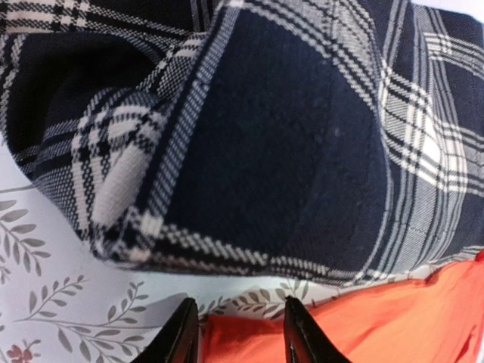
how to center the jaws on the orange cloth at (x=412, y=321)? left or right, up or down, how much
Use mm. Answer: right 150 millimeters; down 97 millimeters
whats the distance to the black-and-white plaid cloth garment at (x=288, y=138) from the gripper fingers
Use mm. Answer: about 78 millimeters
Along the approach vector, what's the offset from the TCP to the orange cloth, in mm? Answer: about 35 millimeters
